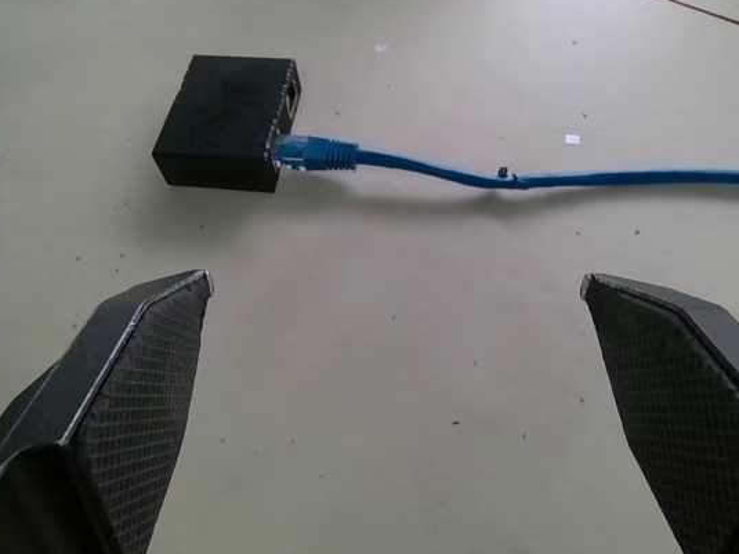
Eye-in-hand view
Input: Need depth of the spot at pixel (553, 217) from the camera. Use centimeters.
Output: 20.6cm
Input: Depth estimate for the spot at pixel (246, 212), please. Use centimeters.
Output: 21.3cm
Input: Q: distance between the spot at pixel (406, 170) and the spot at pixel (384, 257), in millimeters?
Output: 42mm
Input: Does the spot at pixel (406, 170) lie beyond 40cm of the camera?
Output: No
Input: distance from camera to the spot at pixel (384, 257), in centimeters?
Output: 20.1cm
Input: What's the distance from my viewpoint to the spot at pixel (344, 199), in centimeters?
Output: 21.4cm
